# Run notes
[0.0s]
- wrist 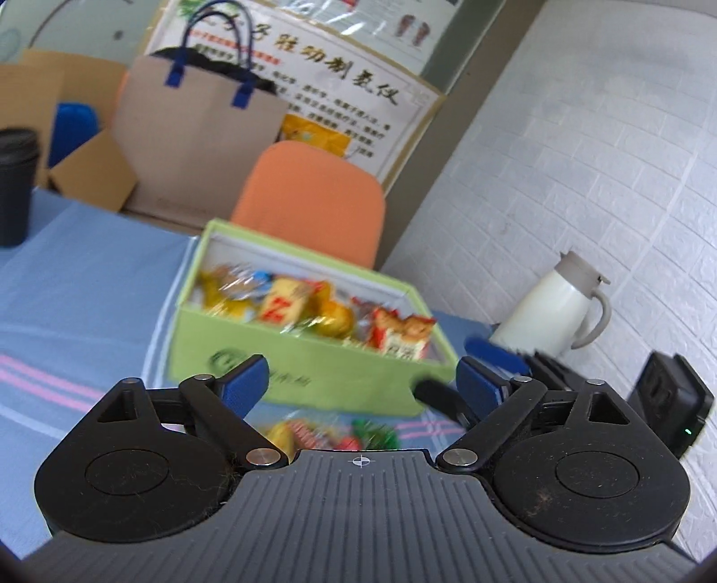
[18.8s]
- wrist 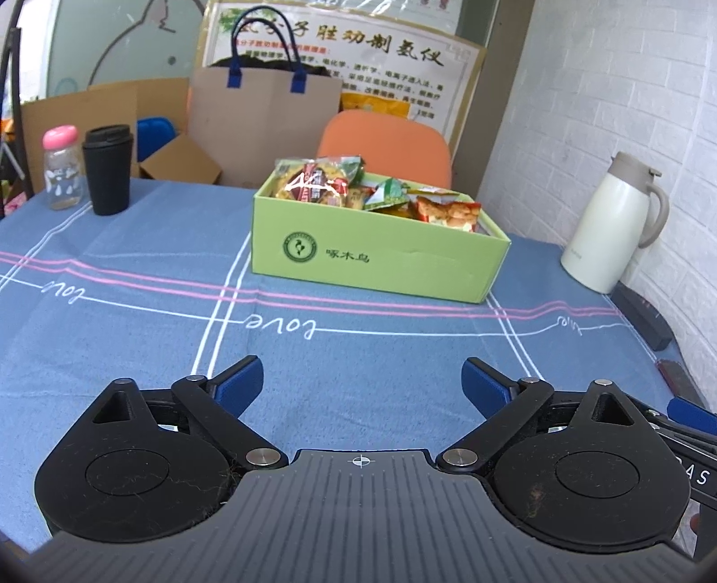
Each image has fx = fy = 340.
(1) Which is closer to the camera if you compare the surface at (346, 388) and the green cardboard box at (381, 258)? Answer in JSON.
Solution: {"answer": "surface at (346, 388)"}
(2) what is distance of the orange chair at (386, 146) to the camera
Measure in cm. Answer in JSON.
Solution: {"answer_cm": 80.3}
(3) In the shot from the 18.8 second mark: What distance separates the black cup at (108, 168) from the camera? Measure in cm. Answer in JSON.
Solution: {"answer_cm": 35.0}
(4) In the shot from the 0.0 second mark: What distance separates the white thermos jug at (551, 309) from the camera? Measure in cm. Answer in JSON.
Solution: {"answer_cm": 53.9}
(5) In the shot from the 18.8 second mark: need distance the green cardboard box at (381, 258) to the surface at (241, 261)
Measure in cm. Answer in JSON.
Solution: {"answer_cm": 16.3}
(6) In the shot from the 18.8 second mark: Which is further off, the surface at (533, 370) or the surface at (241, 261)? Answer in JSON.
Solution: {"answer": "surface at (241, 261)"}
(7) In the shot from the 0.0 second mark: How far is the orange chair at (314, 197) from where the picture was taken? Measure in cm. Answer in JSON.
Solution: {"answer_cm": 74.8}
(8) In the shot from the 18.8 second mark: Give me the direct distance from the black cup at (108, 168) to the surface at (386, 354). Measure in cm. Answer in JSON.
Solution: {"answer_cm": 44.8}
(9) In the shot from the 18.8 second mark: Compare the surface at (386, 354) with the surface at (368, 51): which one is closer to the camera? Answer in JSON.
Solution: {"answer": "surface at (386, 354)"}
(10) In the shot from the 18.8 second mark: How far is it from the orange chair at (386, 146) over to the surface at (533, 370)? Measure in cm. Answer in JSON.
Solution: {"answer_cm": 66.6}
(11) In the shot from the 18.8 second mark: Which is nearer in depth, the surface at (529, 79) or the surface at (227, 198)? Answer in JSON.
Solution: {"answer": "surface at (227, 198)"}
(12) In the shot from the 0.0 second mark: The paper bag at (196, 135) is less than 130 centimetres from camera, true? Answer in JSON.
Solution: {"answer": true}
